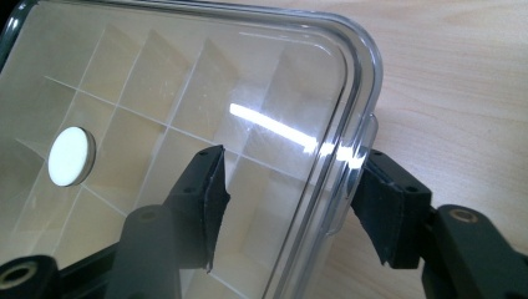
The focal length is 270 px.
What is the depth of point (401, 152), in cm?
16.0
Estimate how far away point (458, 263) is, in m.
0.055
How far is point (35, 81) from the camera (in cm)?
24.2
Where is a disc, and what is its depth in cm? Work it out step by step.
Position in the image: (70, 156)
Edge pixels: (71, 127), (71, 185)
Span in pixels = 185 − 127 = 58 px
True span ≈ 3.5 cm
Depth = focal length × true span ÷ span in pixels = 270 × 3.5 ÷ 58 = 16.3 cm
